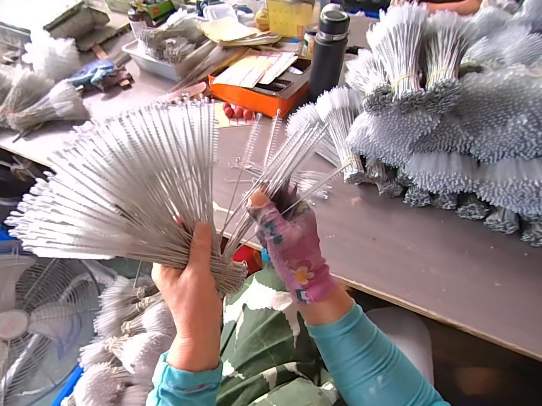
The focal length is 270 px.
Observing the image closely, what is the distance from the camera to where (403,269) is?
508 mm

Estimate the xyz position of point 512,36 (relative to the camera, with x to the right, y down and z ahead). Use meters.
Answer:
(0.687, -0.474, 0.788)

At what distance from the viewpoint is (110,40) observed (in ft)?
3.346

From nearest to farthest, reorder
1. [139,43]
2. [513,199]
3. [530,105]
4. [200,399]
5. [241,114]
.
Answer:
[200,399] < [530,105] < [513,199] < [241,114] < [139,43]

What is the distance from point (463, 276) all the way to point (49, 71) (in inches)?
47.36

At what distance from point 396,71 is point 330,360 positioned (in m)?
0.451

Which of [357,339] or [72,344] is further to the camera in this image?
[72,344]

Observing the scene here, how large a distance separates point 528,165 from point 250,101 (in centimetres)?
61.1

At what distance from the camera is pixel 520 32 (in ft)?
2.549

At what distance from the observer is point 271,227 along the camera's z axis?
27.5cm

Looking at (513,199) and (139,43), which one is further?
(139,43)

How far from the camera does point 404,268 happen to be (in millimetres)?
510

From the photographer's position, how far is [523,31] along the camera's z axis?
77.3 cm

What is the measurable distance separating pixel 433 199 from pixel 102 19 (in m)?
1.278

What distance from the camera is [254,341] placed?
1.456ft

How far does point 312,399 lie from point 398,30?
62.3 cm

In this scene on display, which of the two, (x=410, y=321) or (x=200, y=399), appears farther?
(x=410, y=321)

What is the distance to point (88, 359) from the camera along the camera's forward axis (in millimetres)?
675

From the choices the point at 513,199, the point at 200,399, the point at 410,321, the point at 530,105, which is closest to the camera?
the point at 200,399

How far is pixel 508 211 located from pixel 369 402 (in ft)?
1.536

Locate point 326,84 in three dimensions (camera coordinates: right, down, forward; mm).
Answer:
(147, -319, 727)

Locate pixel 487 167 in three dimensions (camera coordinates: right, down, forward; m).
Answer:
(0.380, -0.062, 0.482)

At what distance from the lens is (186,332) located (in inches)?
10.31
